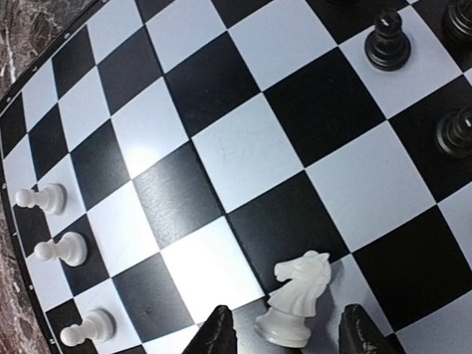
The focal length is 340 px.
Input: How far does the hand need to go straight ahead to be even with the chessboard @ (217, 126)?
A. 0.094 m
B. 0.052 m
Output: B. 0.052 m
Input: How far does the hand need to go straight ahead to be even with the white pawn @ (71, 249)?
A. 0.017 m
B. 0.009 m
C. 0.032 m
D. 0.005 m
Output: C. 0.032 m
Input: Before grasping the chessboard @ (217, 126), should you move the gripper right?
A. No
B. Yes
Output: A. No
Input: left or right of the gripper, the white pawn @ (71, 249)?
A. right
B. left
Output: B. left
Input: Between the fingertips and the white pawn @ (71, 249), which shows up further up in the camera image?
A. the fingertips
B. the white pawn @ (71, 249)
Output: B. the white pawn @ (71, 249)
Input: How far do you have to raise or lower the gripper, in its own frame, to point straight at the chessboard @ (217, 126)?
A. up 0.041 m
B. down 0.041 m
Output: A. up 0.041 m
